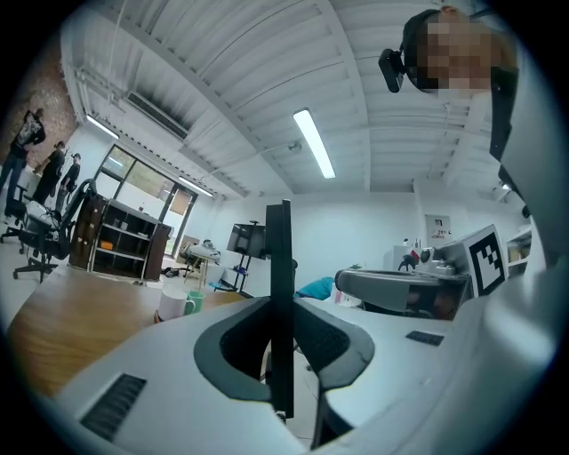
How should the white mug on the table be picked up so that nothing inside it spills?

Keep it upright

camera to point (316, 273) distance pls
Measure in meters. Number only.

2.72

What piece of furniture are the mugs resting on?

A wooden table

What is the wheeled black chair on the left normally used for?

It is normally used for sitting on, such as while working at a desk.

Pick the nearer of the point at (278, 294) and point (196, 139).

point at (278, 294)

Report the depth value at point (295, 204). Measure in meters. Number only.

3.48

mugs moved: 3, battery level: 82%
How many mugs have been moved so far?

3 mugs

